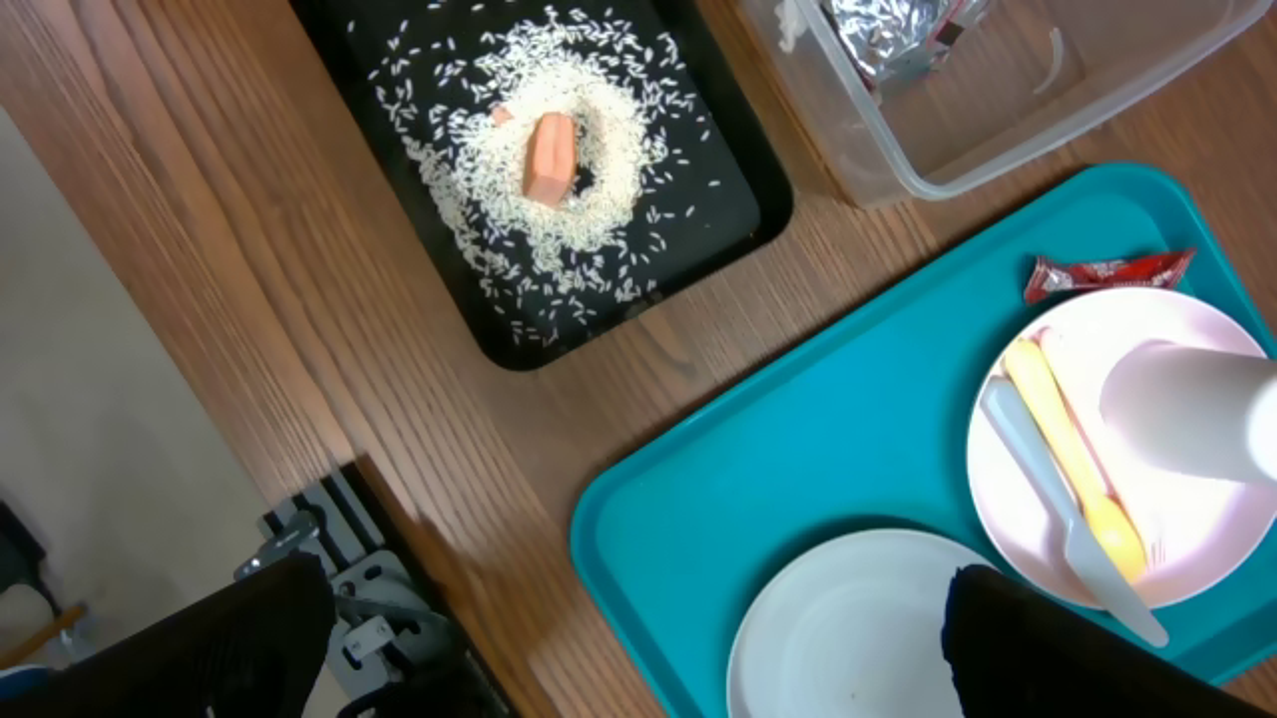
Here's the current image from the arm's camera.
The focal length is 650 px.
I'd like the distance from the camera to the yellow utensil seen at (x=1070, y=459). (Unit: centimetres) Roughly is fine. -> 37 centimetres
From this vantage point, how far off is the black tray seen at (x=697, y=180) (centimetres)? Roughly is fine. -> 38 centimetres
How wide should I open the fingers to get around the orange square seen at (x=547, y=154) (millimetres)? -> 25 millimetres
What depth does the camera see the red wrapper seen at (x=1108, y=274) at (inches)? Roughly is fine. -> 15 inches
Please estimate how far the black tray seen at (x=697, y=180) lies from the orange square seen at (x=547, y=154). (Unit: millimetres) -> 91 millimetres
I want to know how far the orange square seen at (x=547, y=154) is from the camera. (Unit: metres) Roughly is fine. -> 0.34 metres
